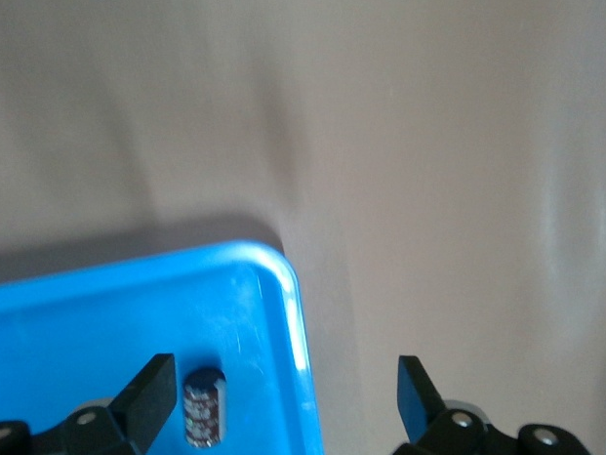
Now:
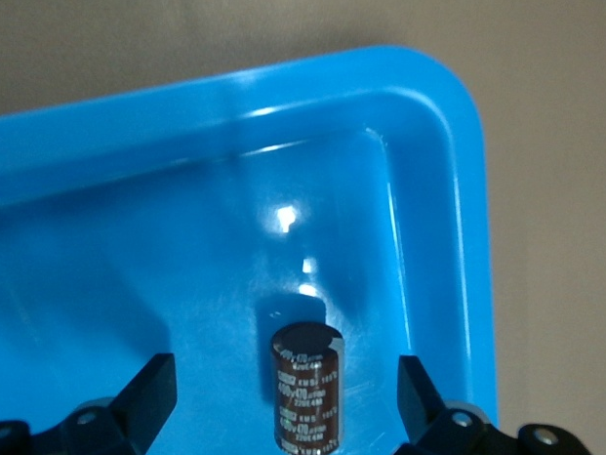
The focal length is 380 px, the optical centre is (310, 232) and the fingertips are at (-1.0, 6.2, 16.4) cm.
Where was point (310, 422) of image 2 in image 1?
[201, 427]
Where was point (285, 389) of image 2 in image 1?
[188, 408]
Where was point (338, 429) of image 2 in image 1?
[219, 432]
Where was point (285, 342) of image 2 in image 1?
[190, 380]
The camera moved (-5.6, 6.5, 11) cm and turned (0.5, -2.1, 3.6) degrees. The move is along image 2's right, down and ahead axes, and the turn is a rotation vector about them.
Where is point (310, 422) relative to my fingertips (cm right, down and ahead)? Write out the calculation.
In image 1: (201, 427)
Lens distortion: small
With the camera's turn undone = (201, 427) rotated by (-0.5, 2.1, -3.6) degrees = (228, 435)
Shift in x = 228 - 310 = -82 px
Pixels from centre = 228 - 310 = -82 px
Depth = (focal length * move right - pixels from centre * move ahead) / shift = (380 * (-5.6) - (-82) * 11) / (-82) = (-2128 - (-902)) / (-82) = -1226 / (-82) = 15.0 cm
Right of the camera = (x - centre x) * depth / focal length = (310 - 310) * 15.0 / 380 = 0.0 cm
Down from the camera = (y - centre y) * depth / focal length = (422 - 232) * 15.0 / 380 = 7.5 cm
Offset = (right, down, depth) - fingertips = (0.0, 7.5, 15.0) - (-1.0, 6.2, 16.4) = (1.0, 1.3, -1.4) cm
Between the fingers? maybe
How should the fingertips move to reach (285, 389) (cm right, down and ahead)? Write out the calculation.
In image 1: (188, 408)
Lens distortion: small
With the camera's turn undone = (188, 408) rotated by (-0.5, 2.1, -3.6) degrees = (214, 417)
Shift in x = 214 - 285 = -71 px
Pixels from centre = 214 - 310 = -96 px
Depth = (focal length * move right - pixels from centre * move ahead) / shift = (380 * (-5.6) - (-96) * 11) / (-71) = (-2128 - (-1056)) / (-71) = -1072 / (-71) = 15.1 cm
Right of the camera = (x - centre x) * depth / focal length = (285 - 310) * 15.1 / 380 = -1.0 cm
Down from the camera = (y - centre y) * depth / focal length = (389 - 232) * 15.1 / 380 = 6.2 cm
Offset = (right, down, depth) - fingertips = (-1.0, 6.2, 15.1) - (-1.0, 6.2, 16.4) = (0.0, 0.0, -1.3) cm
Between the fingers? yes
